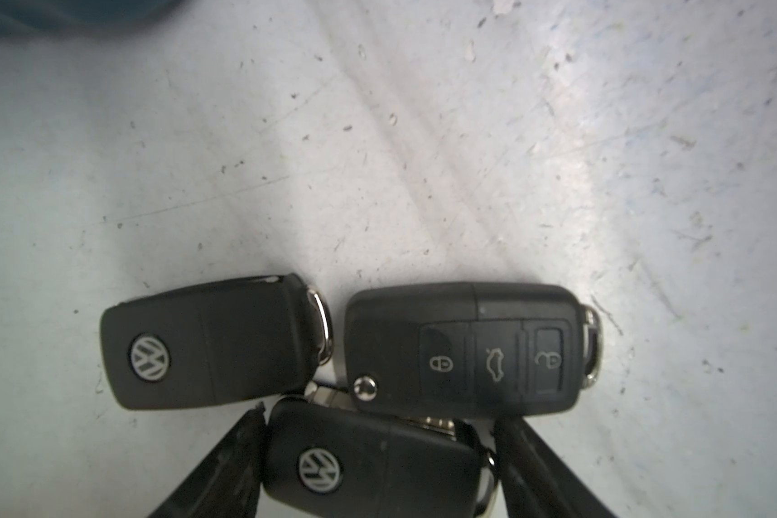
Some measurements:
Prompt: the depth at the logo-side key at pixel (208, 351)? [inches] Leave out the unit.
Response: 3.3

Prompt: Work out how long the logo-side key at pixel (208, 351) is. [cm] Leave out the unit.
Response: 6.3

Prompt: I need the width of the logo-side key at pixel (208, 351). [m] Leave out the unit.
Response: 0.032

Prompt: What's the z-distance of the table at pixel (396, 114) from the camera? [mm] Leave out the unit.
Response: 88

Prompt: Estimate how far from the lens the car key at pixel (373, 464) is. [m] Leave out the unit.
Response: 0.081

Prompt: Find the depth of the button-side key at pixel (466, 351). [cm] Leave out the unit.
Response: 7.7

